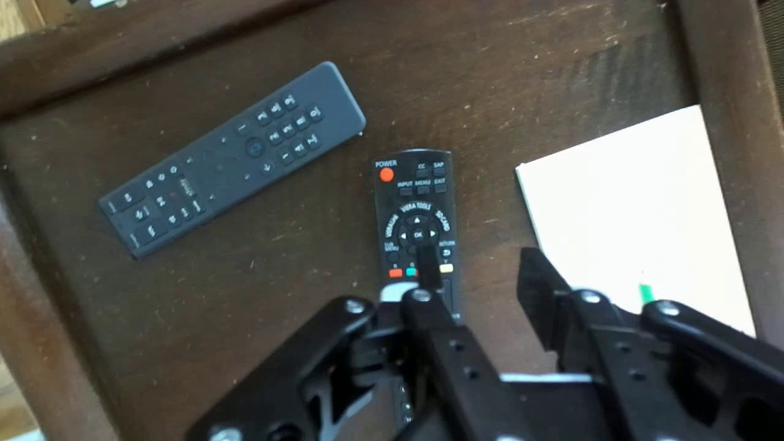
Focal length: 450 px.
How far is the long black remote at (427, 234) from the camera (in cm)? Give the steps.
Physical size ≈ 4.9 cm
Edge pixels: (377, 237), (456, 233)
Size in the image = sqrt((456 - 377)^2 + (237 - 233)^2) = 79 px
Depth = focal length * physical size / size in the image = 450 * 4.9 / 79 = 27.9 cm
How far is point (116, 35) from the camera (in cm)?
26.6
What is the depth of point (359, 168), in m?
0.294
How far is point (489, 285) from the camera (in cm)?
30.8
